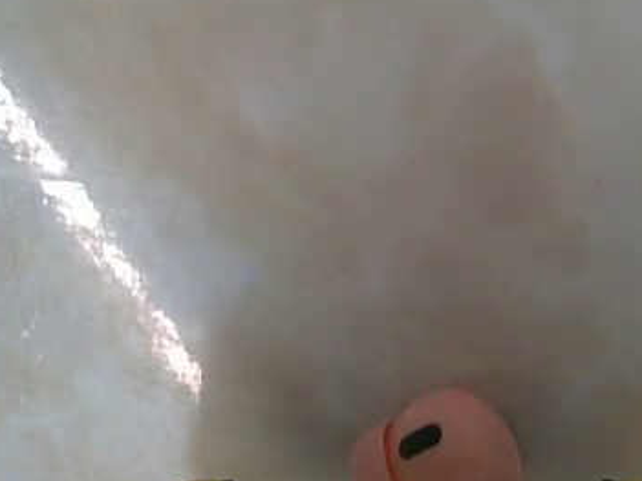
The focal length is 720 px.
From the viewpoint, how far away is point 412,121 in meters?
0.10

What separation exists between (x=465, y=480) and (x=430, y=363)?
0.055ft

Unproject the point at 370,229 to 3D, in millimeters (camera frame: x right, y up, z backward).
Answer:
(7, 2, -99)

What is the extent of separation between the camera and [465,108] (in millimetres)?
94

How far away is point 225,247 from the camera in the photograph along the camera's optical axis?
0.10 m

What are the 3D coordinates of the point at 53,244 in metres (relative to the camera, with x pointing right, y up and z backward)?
(-0.038, -0.001, -0.108)

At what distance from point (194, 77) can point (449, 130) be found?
0.115 ft

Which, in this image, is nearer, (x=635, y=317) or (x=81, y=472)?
(x=635, y=317)

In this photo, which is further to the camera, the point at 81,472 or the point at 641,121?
the point at 81,472

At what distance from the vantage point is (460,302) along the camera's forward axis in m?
0.10

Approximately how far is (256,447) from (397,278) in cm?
3.3

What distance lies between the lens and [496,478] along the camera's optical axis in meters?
0.10

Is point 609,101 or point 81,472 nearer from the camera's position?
point 609,101

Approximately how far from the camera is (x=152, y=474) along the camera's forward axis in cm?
11.2

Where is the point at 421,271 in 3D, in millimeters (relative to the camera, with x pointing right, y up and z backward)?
(14, -4, -99)

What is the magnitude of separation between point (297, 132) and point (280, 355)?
3.2 centimetres

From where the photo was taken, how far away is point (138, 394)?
110 mm

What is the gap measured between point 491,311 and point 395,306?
1.3cm

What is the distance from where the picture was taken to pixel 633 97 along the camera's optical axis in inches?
3.51

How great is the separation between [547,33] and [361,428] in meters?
0.06

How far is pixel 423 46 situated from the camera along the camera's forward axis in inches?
3.68
